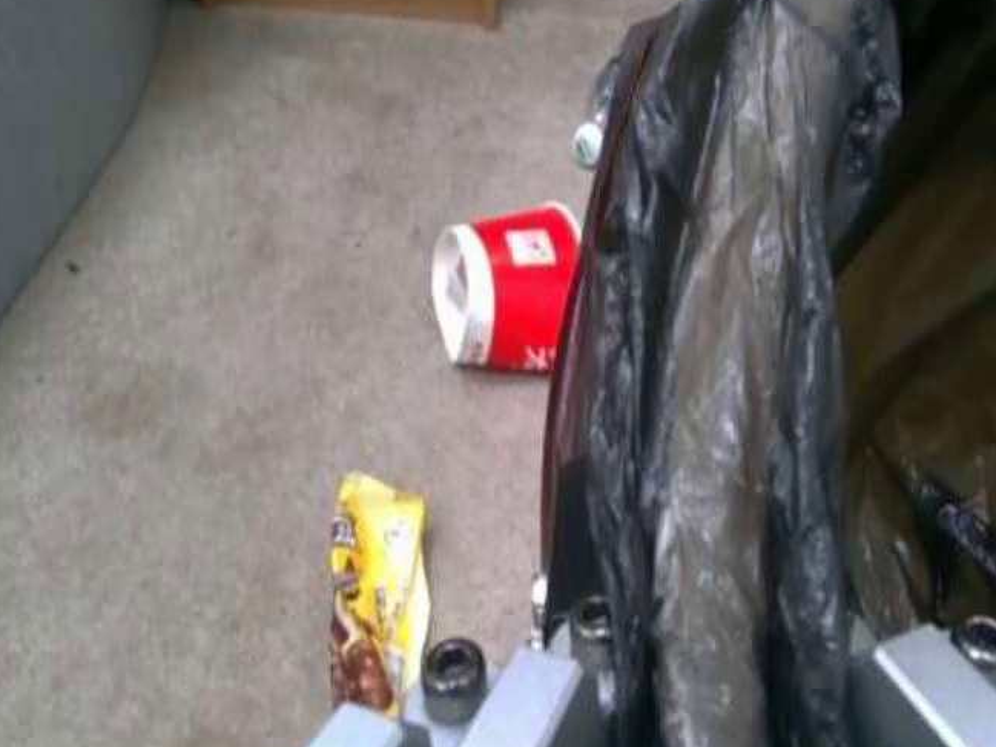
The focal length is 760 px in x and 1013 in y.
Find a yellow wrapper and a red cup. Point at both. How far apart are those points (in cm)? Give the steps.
Yellow wrapper: at (382, 595), depth ~ 50.4 cm
Red cup: at (499, 270), depth ~ 60.5 cm
Gap in the image plane ~ 18.8 cm
Depth gap = 60.5 - 50.4 = 10.1 cm
Distance = sqrt(gap in the image plane**2 + depth gap**2) = sqrt(18.8**2 + 10.1**2) = 21.3 cm
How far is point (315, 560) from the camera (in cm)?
54.2
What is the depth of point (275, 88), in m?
0.91
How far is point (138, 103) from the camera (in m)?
0.86
